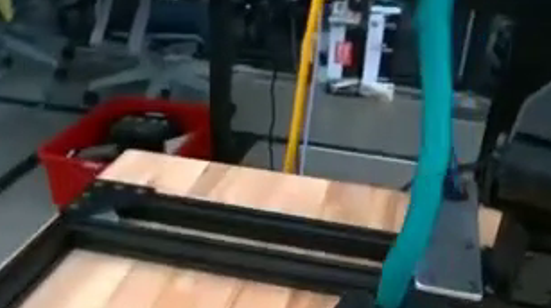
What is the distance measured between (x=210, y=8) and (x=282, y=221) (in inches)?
62.69

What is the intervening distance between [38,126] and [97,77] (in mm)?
575

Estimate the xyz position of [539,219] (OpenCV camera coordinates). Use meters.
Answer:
(0.179, 0.044, 0.380)

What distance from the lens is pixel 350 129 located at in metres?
2.68

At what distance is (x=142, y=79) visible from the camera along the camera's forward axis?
9.357ft

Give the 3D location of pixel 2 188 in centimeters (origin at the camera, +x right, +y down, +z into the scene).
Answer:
(-95.5, 12.8, 210.5)

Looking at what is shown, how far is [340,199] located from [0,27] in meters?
2.95

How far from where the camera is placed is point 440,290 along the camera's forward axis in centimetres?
41.3

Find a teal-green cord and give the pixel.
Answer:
(392, 287)

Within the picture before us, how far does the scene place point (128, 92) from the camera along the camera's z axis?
281.4cm

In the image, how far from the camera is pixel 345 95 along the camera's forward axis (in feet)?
10.10

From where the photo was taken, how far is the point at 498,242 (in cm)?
42.1

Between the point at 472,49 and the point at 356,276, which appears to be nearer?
the point at 356,276

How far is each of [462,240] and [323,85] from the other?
2700 millimetres

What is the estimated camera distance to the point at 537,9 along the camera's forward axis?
0.70 metres

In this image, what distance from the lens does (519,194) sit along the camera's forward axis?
36.9 cm

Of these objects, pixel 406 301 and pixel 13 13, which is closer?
pixel 406 301

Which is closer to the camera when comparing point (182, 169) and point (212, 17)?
point (182, 169)
